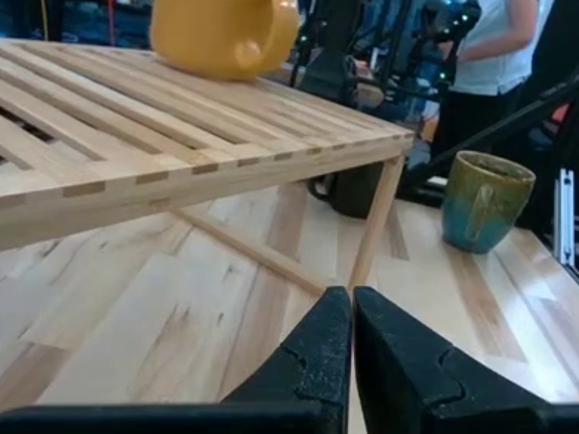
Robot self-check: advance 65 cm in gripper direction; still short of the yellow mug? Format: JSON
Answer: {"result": false}
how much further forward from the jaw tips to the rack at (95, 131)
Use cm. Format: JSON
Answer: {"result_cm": 11.8}
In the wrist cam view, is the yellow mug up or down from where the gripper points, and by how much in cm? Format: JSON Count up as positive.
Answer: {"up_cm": 8.1}
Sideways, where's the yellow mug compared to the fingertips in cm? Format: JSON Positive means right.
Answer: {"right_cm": -7.1}
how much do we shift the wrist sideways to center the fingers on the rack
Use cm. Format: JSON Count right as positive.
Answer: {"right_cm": -10.5}
